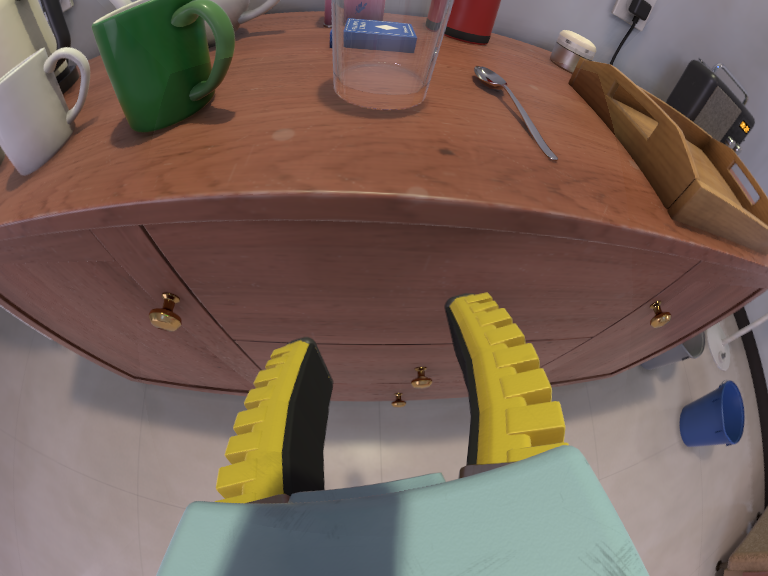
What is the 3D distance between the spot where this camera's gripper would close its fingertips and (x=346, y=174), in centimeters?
9.0

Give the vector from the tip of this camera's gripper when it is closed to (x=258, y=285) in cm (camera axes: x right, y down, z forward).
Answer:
(-10.4, -3.0, 10.8)

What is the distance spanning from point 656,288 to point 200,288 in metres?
0.49

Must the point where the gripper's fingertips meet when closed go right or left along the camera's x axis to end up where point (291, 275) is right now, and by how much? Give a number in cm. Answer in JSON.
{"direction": "left", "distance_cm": 7.1}

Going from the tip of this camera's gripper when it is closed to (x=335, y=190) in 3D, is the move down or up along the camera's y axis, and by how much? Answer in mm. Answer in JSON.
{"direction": "up", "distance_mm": 75}

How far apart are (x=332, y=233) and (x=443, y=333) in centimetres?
21.0

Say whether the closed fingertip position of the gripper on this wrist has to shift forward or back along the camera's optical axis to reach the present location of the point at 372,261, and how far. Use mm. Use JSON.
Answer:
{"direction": "forward", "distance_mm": 85}

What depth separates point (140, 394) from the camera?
2.492 ft

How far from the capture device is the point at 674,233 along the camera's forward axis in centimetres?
18.1

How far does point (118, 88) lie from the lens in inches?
5.02

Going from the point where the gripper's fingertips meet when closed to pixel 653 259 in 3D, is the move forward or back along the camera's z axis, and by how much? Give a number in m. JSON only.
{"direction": "forward", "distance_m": 0.088}

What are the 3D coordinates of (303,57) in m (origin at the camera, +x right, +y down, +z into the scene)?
(-0.076, -0.217, 0.237)

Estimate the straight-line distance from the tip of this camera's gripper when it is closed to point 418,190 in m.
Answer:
0.08

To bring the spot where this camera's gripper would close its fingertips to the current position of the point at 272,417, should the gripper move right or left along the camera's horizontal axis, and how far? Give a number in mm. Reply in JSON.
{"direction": "left", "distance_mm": 36}

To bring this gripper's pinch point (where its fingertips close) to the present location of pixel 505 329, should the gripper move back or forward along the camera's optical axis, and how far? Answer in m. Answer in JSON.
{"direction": "back", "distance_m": 0.041}

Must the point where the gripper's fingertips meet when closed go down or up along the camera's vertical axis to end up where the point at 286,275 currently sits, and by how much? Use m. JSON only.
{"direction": "up", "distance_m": 0.037}

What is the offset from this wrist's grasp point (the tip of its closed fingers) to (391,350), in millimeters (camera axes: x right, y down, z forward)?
(9, 53, 267)

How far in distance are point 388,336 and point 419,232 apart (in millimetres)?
186

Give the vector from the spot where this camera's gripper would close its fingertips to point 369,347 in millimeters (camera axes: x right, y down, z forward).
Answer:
(-19, 47, 253)

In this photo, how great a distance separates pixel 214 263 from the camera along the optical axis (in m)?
0.21
